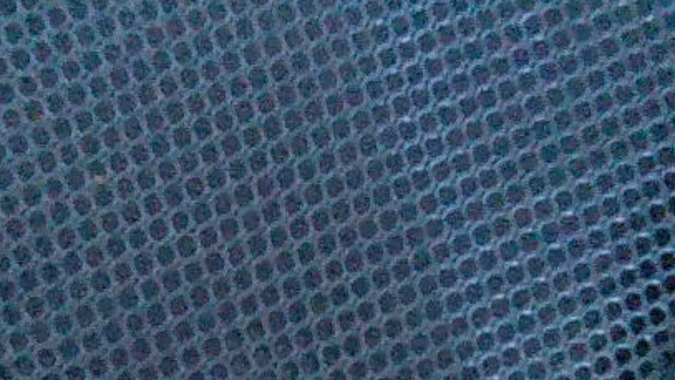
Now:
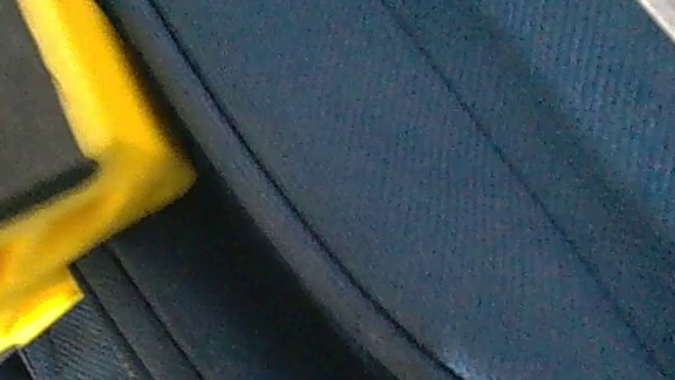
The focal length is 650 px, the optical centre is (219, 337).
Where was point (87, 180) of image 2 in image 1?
moved
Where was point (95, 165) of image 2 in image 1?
moved
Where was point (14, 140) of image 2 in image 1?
out of view
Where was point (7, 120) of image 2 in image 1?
out of view
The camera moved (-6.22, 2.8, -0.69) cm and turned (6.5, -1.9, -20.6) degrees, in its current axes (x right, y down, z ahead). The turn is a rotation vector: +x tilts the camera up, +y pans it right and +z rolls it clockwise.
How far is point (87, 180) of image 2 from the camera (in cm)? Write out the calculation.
In image 1: it moved, so can't triangulate
Depth: about 6.5 cm
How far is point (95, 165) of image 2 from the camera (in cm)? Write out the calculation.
In image 1: it moved, so can't triangulate
Depth: about 6.5 cm
